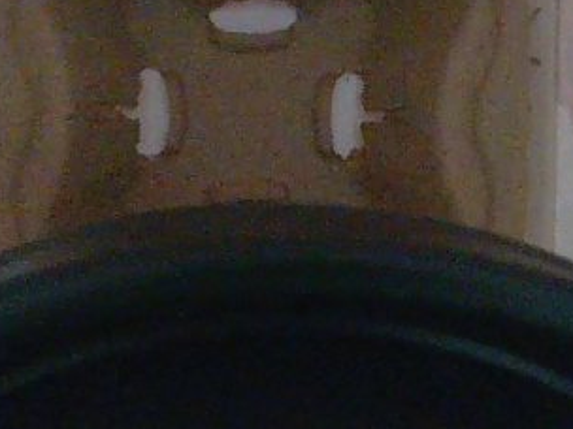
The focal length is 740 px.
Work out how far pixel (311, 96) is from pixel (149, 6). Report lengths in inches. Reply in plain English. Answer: Pixel (311, 96) and pixel (149, 6) sit about 1.6 inches from each other.
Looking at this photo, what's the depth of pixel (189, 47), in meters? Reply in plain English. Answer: Looking through the camera, pixel (189, 47) is about 0.162 meters away.
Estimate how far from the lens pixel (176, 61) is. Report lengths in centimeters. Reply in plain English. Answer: In this image, the depth of pixel (176, 61) is roughly 16.2 centimeters.
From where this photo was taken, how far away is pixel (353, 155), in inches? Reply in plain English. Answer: Measured from the camera, pixel (353, 155) is 6.6 inches away.
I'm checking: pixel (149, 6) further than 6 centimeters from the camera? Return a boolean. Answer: true
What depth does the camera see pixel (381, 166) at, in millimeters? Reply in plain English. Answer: Along the camera's viewing axis, pixel (381, 166) is 163 millimeters out.
